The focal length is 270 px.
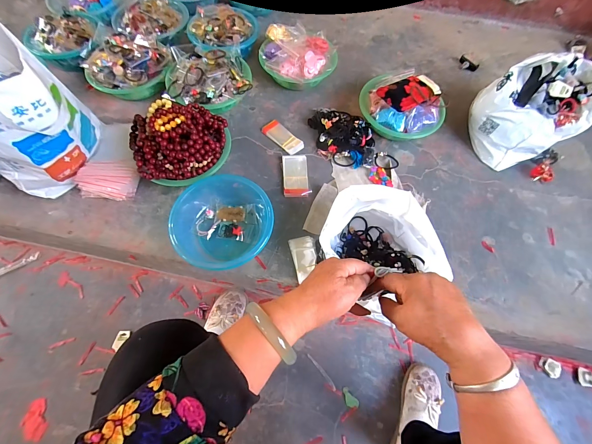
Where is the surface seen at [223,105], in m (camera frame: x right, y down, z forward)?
(-0.205, -0.332, 0.773)

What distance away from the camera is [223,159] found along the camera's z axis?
0.687 m

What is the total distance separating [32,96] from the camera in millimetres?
495

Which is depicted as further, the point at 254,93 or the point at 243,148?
the point at 254,93

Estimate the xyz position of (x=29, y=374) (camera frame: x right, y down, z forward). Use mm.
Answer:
(-686, 393, 699)

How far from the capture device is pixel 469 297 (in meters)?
0.637

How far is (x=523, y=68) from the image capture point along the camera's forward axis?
0.701 metres

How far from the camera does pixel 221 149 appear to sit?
2.266ft

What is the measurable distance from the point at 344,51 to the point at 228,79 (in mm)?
462

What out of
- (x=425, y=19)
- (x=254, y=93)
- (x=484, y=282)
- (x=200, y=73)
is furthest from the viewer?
(x=425, y=19)

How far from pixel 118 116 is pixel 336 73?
698 millimetres

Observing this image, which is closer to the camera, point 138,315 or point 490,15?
point 138,315

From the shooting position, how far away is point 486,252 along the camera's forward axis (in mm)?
682

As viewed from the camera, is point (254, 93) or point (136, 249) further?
point (254, 93)

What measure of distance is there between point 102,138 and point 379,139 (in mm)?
784

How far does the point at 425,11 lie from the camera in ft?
3.663

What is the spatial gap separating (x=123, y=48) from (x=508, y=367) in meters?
1.053

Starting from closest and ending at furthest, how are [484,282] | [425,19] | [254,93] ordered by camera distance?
[484,282] → [254,93] → [425,19]

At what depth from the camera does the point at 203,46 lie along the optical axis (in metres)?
0.826

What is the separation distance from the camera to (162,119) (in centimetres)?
62.4

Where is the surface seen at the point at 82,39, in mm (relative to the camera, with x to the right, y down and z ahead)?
(-662, -566, 842)

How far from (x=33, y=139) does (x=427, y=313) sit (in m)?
0.759

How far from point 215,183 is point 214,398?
549mm
